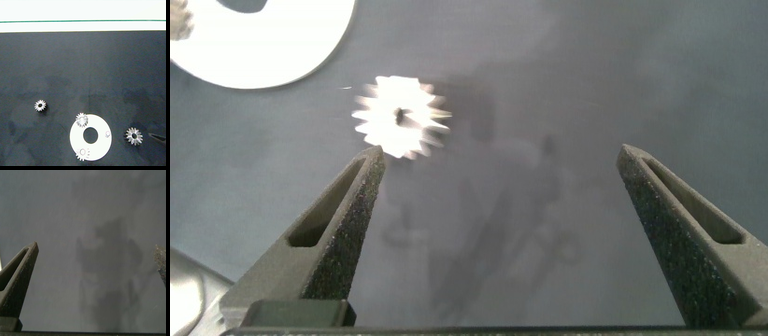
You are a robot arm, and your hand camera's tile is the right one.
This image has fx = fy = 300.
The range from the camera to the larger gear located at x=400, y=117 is 191 mm.
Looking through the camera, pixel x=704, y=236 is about 80 mm away.
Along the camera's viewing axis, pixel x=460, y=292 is 251 mm out.
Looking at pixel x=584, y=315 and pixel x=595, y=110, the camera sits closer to pixel x=595, y=110.
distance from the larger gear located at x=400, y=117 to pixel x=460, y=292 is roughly 151 mm
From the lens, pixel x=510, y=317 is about 258 mm away.
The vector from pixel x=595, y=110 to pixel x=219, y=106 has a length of 267 mm.
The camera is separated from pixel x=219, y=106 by 211 mm.
